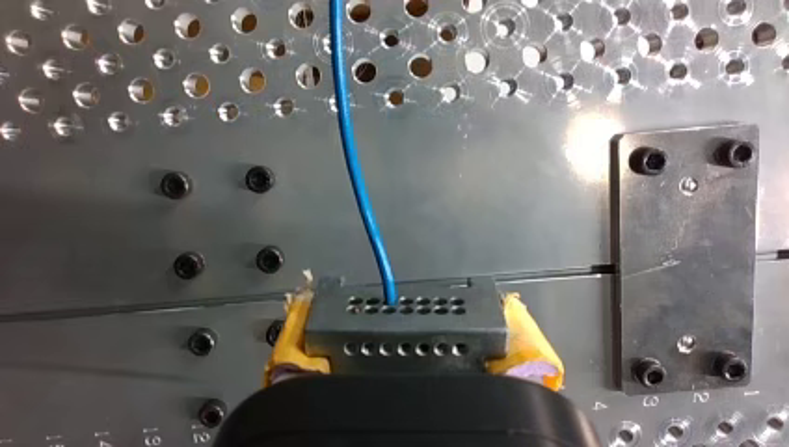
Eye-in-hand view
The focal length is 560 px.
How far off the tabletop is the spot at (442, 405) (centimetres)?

13.4 centimeters

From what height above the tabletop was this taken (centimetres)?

20.7 centimeters

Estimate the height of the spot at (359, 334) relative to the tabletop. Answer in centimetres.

10.3 centimeters

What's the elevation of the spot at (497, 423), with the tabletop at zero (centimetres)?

13.7 centimeters

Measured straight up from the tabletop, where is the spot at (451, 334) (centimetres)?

10.3 centimeters

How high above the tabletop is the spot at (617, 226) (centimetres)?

0.0 centimeters

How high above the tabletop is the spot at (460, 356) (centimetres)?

10.2 centimeters

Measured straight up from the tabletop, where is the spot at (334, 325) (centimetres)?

10.1 centimeters

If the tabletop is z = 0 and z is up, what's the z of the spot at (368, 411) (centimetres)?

13.5 centimeters

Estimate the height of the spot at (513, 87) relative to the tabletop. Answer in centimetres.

0.0 centimeters

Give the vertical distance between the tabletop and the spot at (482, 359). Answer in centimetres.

10.2 centimeters

